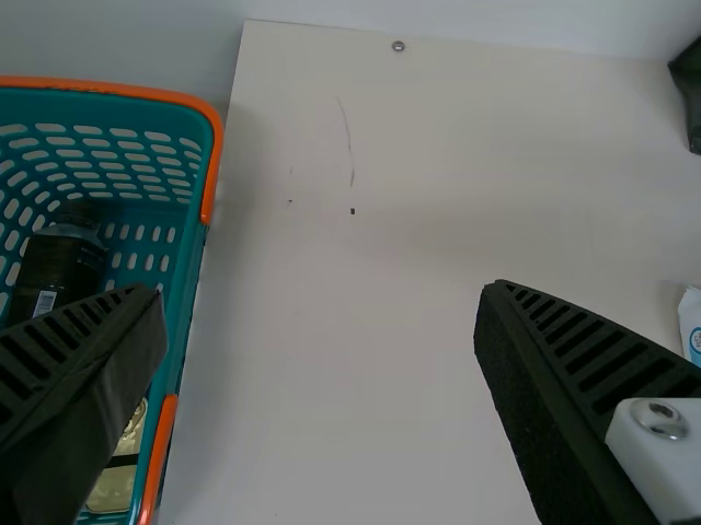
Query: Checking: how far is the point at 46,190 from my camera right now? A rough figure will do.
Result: That's 19 in.
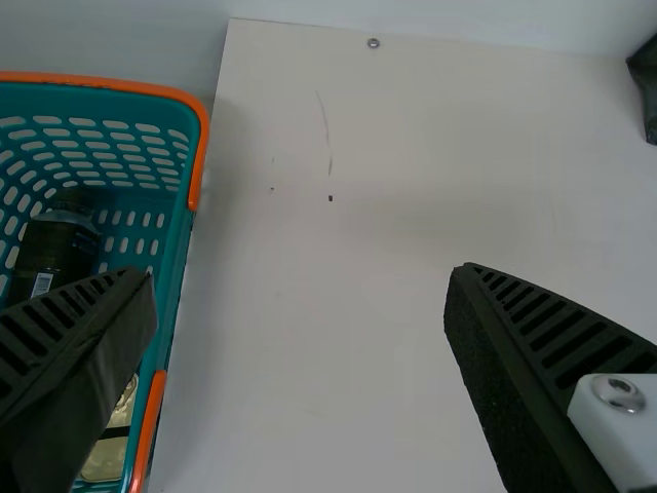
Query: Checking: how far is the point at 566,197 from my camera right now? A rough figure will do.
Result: That's 16 in.
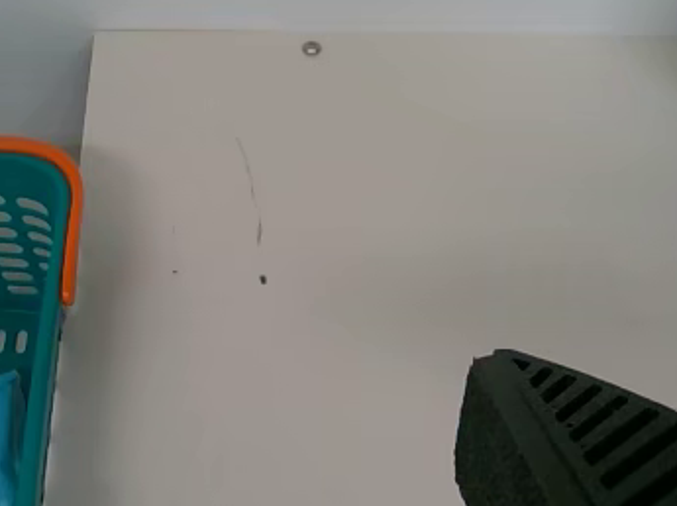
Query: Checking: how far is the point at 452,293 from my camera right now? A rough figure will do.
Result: That's 20 in.
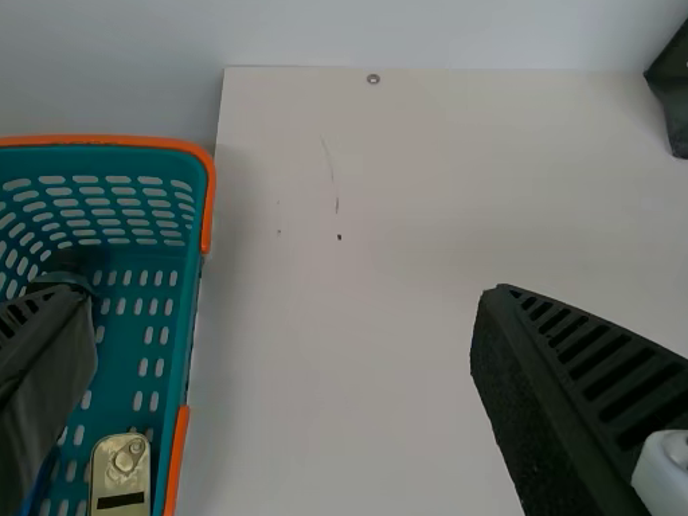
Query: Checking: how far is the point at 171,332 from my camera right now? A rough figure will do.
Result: That's 23 in.
